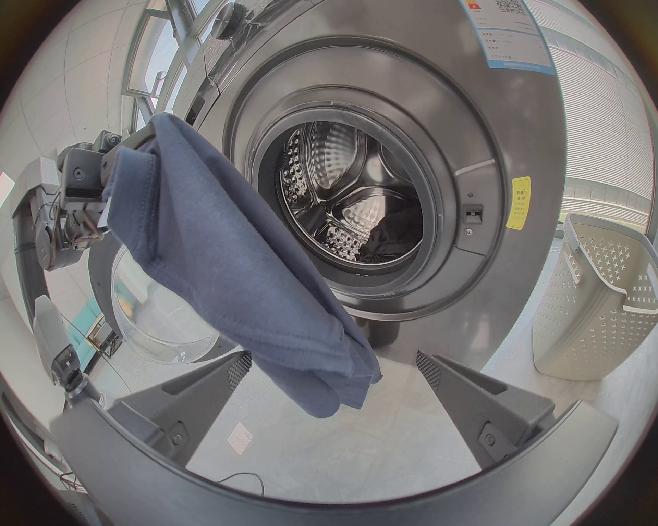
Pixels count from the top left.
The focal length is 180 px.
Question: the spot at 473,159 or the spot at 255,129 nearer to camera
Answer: The spot at 473,159.

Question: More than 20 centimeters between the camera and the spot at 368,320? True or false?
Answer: True.

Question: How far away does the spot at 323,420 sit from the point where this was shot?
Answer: 40.2 centimeters.

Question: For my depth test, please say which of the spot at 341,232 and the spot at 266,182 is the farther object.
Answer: The spot at 341,232.

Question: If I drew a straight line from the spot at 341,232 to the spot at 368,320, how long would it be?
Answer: 31.3 centimeters.

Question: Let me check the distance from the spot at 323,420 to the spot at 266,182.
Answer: 61.5 centimeters.

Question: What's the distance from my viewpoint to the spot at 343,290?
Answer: 35.9 centimeters.

